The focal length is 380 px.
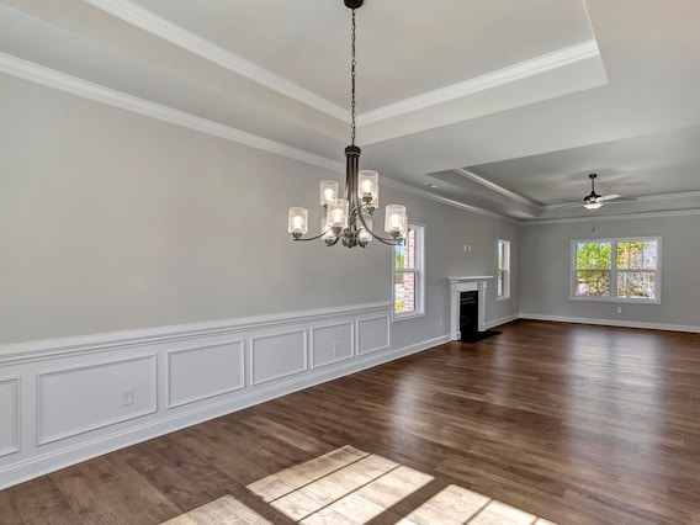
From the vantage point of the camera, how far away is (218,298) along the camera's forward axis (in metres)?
3.60

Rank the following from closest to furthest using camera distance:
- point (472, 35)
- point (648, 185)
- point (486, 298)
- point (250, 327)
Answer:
point (472, 35)
point (250, 327)
point (648, 185)
point (486, 298)

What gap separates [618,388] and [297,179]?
4333 mm

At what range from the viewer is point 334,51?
2774 millimetres

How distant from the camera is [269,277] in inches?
158

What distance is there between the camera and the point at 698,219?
781cm

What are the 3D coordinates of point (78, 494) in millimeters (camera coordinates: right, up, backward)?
(-1647, -1412, -2400)

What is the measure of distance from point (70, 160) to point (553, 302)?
32.9 ft

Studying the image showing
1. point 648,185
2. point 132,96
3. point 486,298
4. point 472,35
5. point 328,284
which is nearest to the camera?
point 472,35

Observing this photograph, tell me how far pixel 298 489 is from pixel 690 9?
339cm

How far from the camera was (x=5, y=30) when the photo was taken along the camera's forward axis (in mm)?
2200

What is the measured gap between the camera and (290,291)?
166 inches

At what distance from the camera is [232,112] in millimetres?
3231

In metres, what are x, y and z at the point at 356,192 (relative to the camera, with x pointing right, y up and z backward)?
(0.05, 0.48, -2.66)

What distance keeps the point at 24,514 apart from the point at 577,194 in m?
8.94

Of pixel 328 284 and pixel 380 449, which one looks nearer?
pixel 380 449

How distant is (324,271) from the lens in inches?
182

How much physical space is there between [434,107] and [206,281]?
258 cm

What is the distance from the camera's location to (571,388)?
14.1ft

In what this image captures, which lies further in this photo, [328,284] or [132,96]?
[328,284]

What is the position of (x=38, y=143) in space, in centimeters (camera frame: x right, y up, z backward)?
(-206, 79, -263)

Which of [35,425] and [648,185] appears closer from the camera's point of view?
[35,425]

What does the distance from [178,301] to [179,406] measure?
0.89 metres
